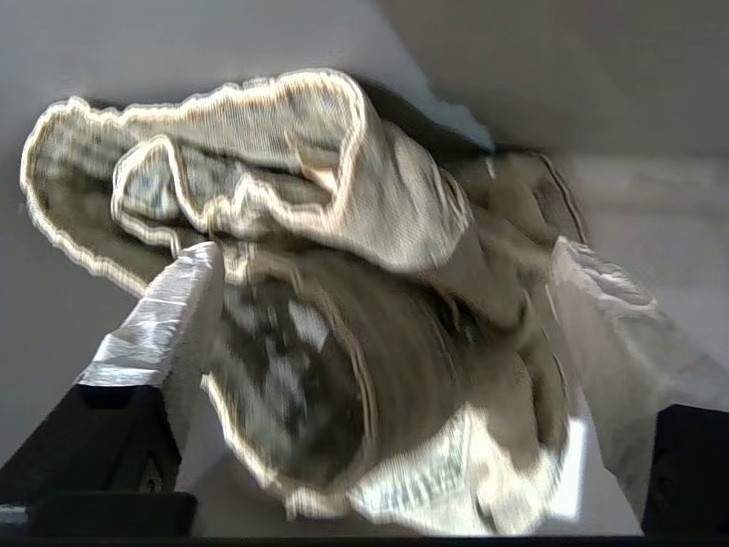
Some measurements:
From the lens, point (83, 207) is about 17.6 cm away.
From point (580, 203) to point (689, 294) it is 7.2 cm.
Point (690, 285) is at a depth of 25.4 cm.
